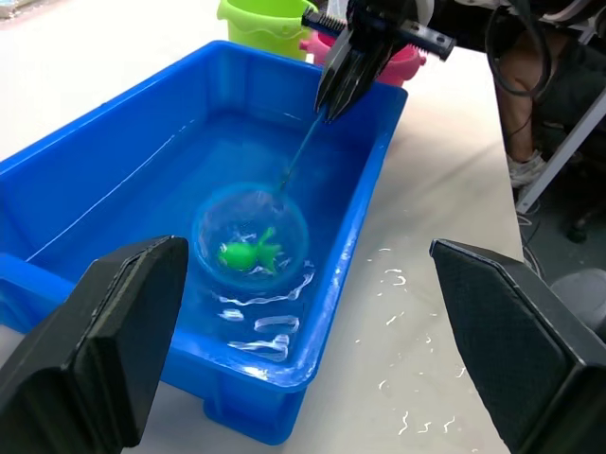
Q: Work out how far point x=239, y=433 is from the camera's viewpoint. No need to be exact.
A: 18 cm.
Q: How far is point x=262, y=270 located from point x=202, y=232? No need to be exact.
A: 4 cm.
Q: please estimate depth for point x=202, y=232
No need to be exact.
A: 23 cm.
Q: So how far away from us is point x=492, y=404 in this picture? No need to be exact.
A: 7 cm.
